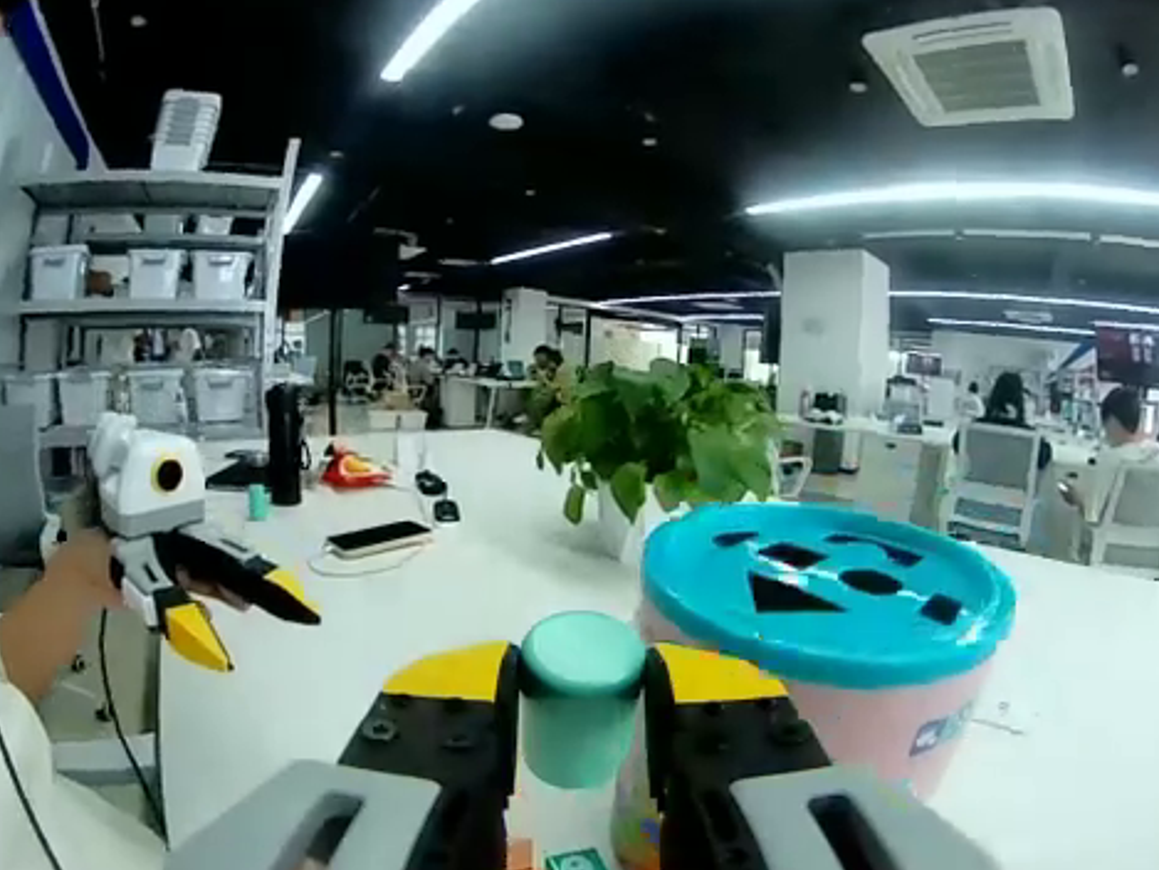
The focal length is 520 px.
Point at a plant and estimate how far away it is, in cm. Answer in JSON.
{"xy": [658, 443], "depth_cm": 67.0}
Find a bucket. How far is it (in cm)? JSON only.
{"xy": [824, 636], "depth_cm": 16.3}
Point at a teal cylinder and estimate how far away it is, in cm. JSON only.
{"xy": [581, 695], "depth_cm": 10.2}
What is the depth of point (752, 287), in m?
5.644
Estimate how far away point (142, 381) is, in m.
1.712
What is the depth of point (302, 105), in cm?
277.9
